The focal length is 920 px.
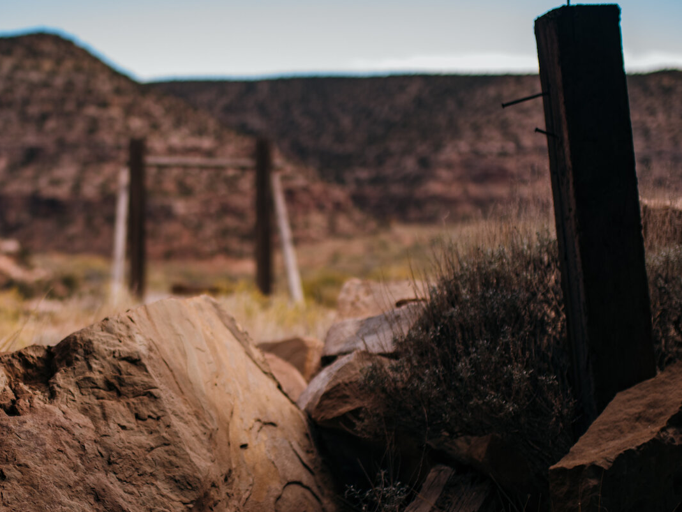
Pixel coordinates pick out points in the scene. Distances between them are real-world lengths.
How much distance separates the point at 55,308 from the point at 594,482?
7.72 m

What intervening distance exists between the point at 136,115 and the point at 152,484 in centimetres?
3607

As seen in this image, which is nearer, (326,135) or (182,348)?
(182,348)

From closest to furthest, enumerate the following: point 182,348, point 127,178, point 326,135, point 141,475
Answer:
point 141,475 < point 182,348 < point 127,178 < point 326,135

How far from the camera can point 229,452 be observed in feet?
10.2

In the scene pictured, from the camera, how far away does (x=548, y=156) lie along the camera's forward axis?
398cm

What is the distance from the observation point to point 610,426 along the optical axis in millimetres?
3442

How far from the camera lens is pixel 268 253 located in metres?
13.9

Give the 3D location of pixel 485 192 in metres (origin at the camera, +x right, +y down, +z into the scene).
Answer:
(5.65, -2.47, 39.50)

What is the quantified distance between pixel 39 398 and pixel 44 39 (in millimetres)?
43071

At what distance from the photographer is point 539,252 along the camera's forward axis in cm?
467

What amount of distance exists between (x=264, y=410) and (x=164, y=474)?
924 millimetres

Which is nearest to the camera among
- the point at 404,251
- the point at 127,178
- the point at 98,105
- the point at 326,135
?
the point at 127,178

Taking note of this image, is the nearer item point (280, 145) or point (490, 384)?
point (490, 384)

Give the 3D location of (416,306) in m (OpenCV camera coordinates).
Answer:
(0.37, 0.26, 4.83)

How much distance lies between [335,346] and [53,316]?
4.46 metres

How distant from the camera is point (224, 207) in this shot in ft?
110

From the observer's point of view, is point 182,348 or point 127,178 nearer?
point 182,348

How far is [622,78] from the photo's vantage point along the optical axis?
12.5 ft

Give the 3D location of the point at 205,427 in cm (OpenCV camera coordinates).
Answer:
(-45, 57, 302)

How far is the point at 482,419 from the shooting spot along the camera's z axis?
3.82m

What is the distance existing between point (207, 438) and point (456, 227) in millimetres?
2713

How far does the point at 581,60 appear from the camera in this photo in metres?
3.81
